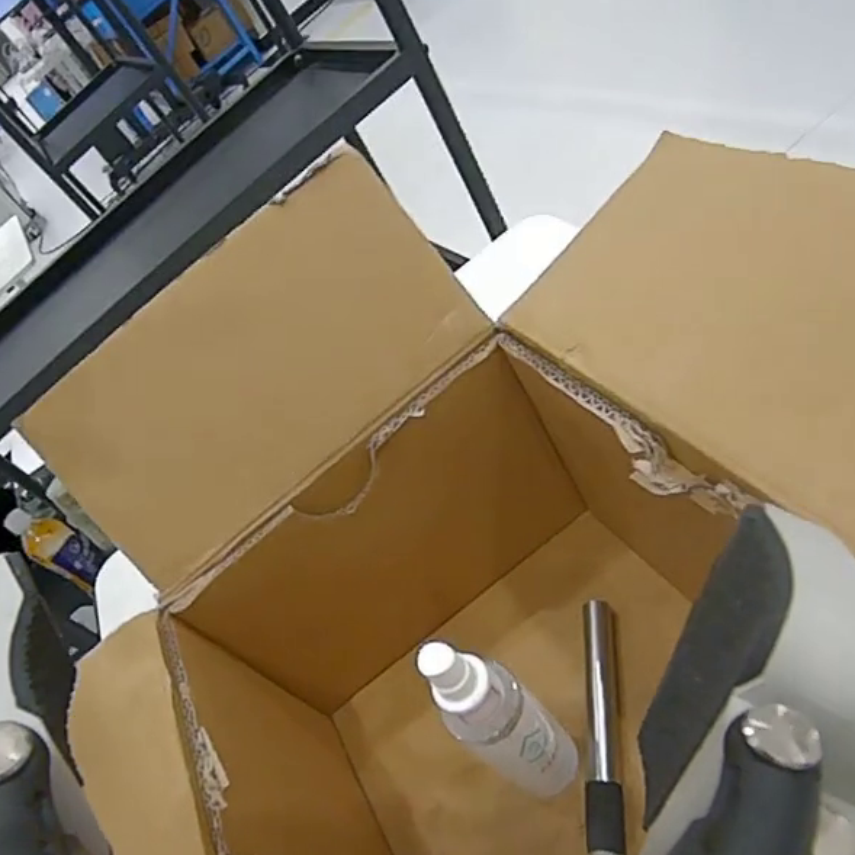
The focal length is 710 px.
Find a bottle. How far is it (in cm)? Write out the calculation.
Pixel: (498, 713)
Edge pixels: (466, 746), (524, 688)
Span in pixels = sqrt((524 - 466)^2 + (746 - 688)^2) = 82 px
Actual span ≈ 3.6 cm
Depth = focal length * actual span / span in pixels = 710 * 3.6 / 82 = 31.2 cm
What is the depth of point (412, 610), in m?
0.44
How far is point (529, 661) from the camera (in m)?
0.41
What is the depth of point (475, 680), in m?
0.29
